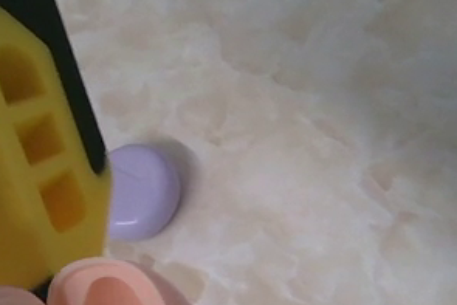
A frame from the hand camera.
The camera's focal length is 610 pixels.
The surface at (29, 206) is 6.7 inches above the table.
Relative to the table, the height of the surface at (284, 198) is 0.0 inches.
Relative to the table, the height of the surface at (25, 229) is 6.6 inches.
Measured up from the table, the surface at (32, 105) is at 6.8 inches.
